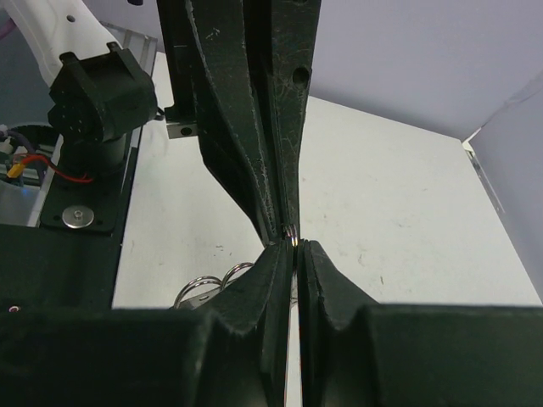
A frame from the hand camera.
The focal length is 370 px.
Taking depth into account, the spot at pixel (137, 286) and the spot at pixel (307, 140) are 38 cm apart.
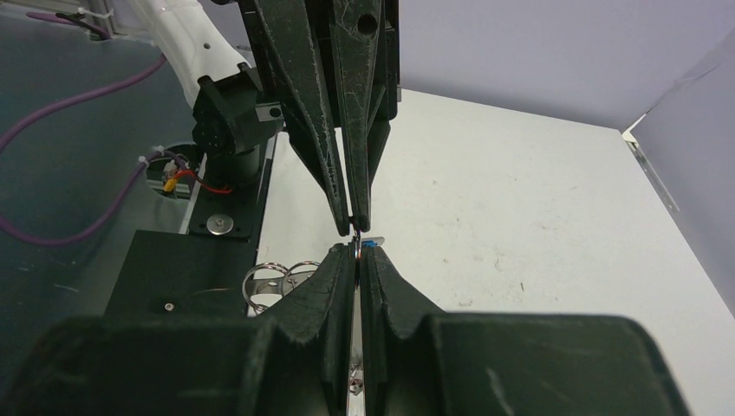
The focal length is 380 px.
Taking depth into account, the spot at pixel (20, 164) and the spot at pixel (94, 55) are 23 cm apart.
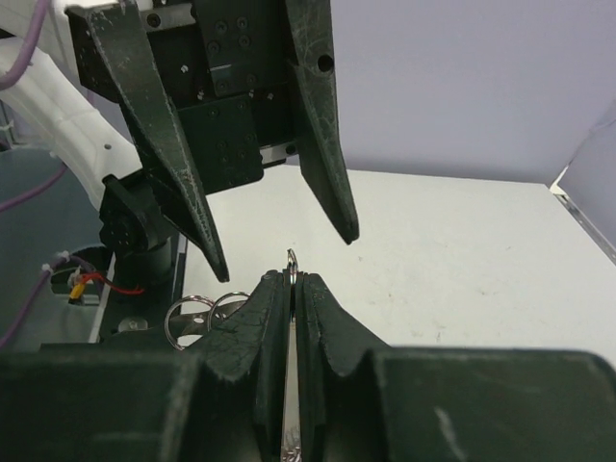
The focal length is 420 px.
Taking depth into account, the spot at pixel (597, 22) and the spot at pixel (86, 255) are 83 cm apart.
